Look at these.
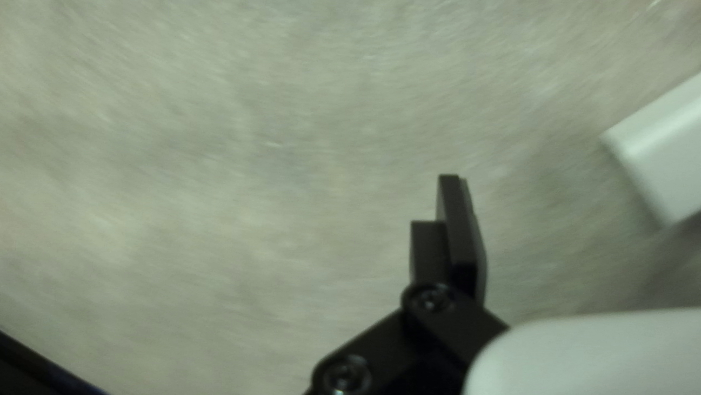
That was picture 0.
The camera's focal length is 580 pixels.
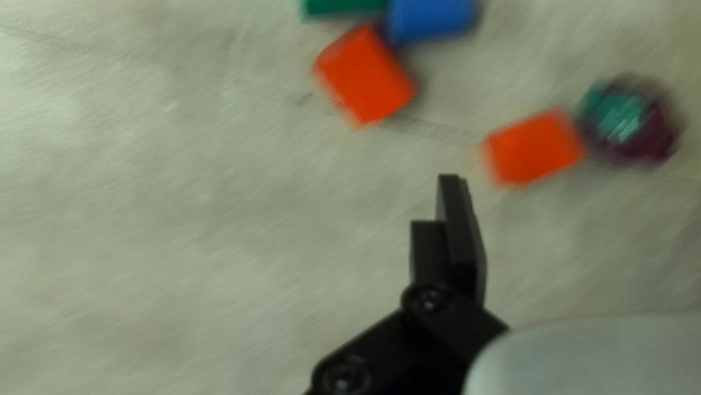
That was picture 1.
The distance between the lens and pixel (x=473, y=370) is 79 mm.
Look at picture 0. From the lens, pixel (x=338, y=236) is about 240 mm away.
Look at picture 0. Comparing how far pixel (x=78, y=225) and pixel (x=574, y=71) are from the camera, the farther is pixel (x=78, y=225).
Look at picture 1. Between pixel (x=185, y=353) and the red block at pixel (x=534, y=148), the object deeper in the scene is pixel (x=185, y=353).
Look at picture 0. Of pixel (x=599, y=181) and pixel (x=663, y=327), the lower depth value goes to pixel (x=663, y=327).
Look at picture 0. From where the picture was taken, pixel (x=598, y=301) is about 249 mm away.
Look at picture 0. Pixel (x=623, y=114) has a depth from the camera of 213 mm.
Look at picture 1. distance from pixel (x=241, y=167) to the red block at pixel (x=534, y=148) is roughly 160 mm
